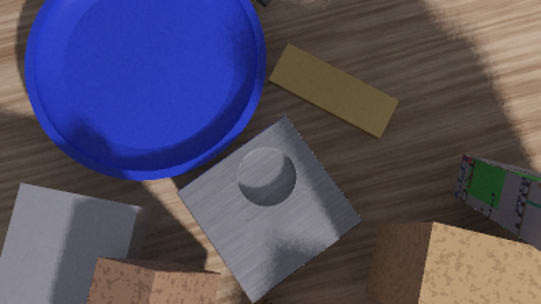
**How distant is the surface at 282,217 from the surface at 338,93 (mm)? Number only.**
78

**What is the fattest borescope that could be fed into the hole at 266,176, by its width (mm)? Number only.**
32

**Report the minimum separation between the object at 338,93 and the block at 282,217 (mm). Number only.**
15

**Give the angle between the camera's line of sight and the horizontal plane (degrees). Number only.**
84

